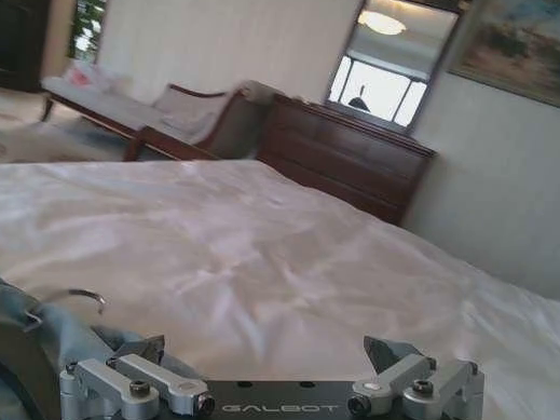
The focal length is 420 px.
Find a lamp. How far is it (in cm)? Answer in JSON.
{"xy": [381, 23], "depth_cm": 297.7}
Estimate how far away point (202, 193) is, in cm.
99.3
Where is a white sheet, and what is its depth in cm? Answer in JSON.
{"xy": [263, 276], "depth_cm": 66.8}
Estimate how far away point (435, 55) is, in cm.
287.7
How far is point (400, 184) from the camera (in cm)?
272.0
